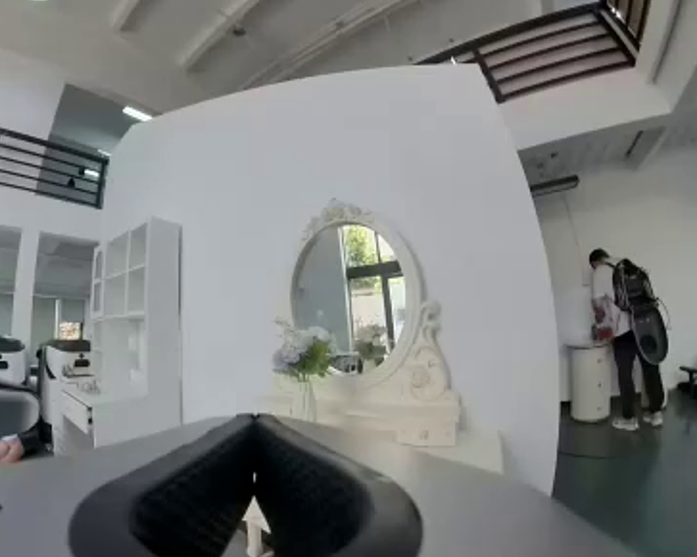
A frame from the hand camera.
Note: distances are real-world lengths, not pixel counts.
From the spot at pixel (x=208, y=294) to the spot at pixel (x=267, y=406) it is 0.76 m.
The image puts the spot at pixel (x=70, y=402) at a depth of 1.11 m.
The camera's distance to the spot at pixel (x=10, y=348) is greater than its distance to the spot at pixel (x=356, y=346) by 0.26 m.
